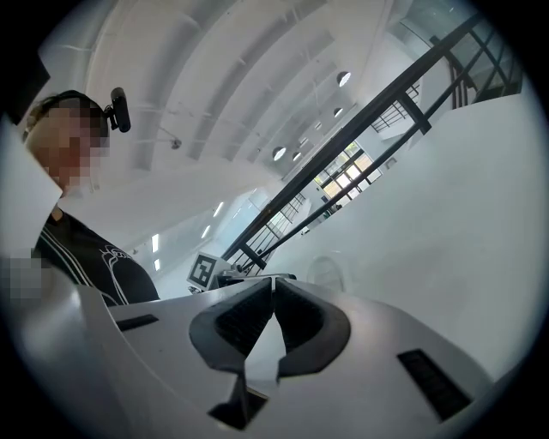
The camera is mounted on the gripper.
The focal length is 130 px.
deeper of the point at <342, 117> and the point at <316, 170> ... point at <342, 117>
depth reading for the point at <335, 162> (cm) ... 619
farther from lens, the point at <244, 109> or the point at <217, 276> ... point at <244, 109>
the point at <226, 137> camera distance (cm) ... 378
